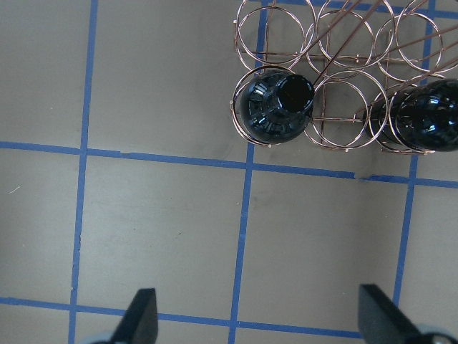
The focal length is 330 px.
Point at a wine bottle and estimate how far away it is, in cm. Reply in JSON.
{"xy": [277, 99], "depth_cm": 22.7}
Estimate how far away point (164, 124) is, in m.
0.48
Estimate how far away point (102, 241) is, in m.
0.50
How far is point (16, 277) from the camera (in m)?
0.50
